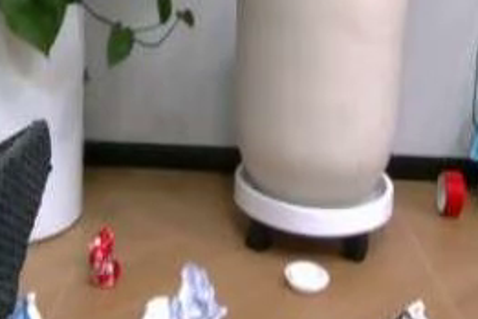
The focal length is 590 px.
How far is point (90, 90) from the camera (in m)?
1.806
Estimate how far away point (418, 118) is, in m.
1.813
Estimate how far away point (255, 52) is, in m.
1.323
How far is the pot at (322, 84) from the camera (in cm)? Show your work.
Actual size ~ 36.3 cm
Opposite edges: (237, 81), (398, 88)
Size in the image = sqrt((398 - 237)**2 + (88 - 81)**2) = 161 px
Depth = focal length * actual size / size in the image = 590 * 36.3 / 161 = 133.0 cm
